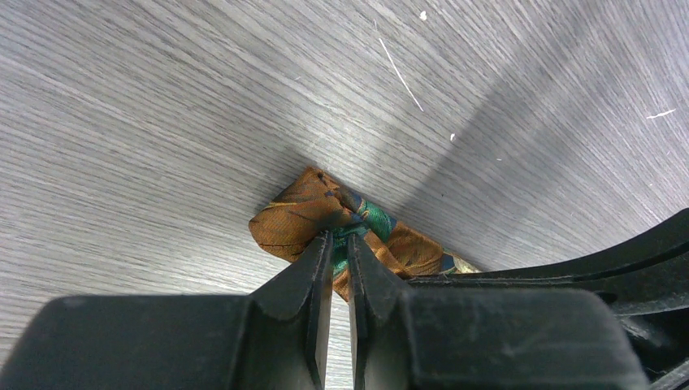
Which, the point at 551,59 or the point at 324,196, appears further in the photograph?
the point at 551,59

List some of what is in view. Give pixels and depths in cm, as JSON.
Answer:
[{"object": "small roll", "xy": [325, 220], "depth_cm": 13.5}]

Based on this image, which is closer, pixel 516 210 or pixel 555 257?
pixel 516 210

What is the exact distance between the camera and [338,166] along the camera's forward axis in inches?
5.86

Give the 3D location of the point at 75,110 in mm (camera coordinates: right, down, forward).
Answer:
(-82, -26, 105)

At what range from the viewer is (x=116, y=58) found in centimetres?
10.3

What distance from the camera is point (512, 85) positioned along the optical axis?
0.163 metres

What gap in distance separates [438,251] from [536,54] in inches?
4.10

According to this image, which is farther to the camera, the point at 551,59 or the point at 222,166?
the point at 551,59

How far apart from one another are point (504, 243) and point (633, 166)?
10.8 centimetres

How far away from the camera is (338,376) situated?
219 millimetres

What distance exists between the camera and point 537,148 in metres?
0.190

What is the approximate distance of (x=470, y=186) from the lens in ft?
0.604

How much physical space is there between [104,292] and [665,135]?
331mm

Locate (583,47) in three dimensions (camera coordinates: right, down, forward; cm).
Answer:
(11.7, -7.3, 16.9)

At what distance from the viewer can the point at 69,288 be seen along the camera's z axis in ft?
0.425

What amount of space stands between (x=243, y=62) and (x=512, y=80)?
12.1cm

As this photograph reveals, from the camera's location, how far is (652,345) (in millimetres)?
106
